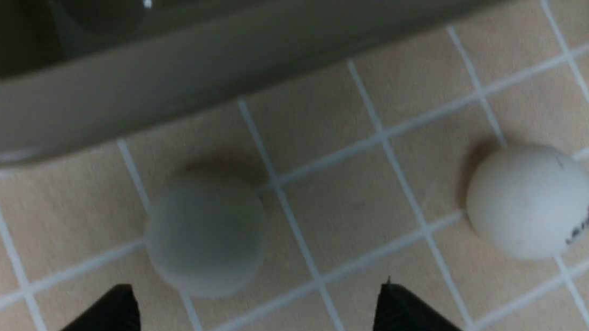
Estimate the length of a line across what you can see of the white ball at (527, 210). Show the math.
Physical span ≈ 4.1 cm
Edges: (527, 145), (527, 258)
Span in pixels = 258 - 145 = 113 px
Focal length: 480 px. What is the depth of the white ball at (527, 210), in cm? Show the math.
Depth = focal length × physical span / span in pixels = 480 × 4.1 / 113 = 17.4 cm
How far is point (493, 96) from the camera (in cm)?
20.8
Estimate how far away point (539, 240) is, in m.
0.170
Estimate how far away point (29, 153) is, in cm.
8.7
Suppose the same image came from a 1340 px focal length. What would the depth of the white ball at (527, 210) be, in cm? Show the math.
Depth = focal length × physical span / span in pixels = 1340 × 4.1 / 113 = 48.6 cm
